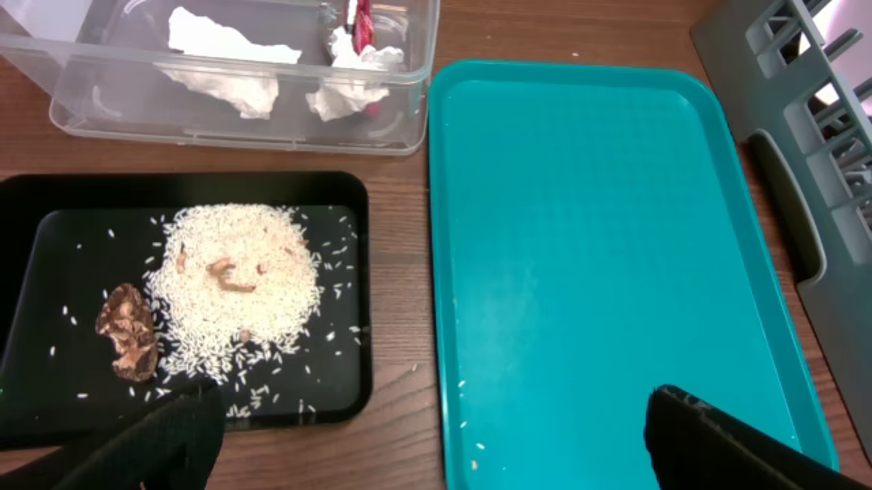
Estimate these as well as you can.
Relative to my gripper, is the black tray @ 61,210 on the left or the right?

Left.

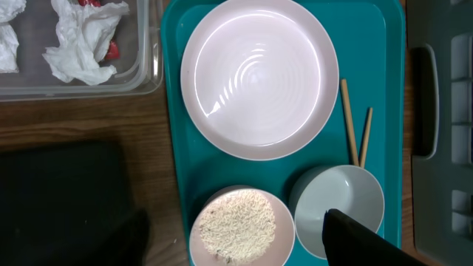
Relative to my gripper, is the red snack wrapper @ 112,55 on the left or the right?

Left.

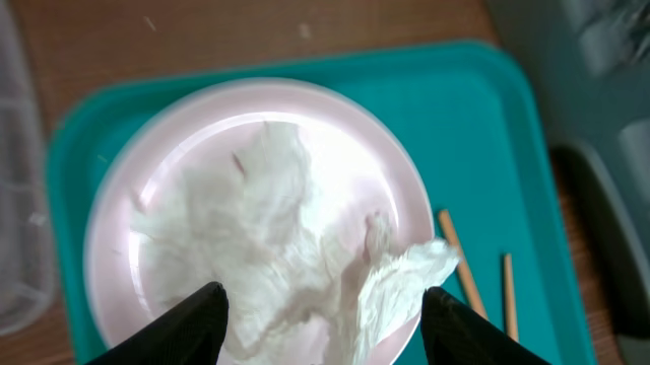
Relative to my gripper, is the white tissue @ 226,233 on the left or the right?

Left.

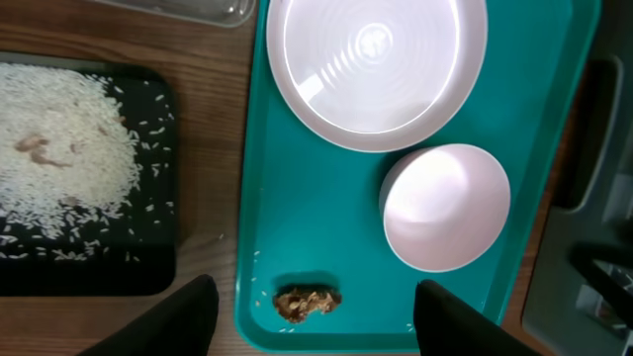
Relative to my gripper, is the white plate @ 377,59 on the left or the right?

Right.

